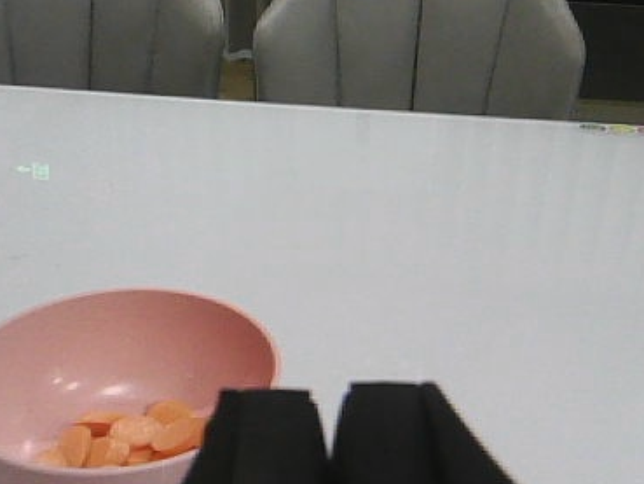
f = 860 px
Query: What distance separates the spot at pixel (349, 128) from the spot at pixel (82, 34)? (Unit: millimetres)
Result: ~698 mm
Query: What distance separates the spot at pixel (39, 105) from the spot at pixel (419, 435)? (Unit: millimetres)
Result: ~855 mm
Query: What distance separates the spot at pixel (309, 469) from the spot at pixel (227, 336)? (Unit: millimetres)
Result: ~314 mm
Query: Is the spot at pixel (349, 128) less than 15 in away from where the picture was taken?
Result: nope
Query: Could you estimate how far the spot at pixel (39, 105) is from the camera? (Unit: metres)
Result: ~0.886 m
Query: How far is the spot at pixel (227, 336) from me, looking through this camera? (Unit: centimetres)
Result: ~40.8 cm
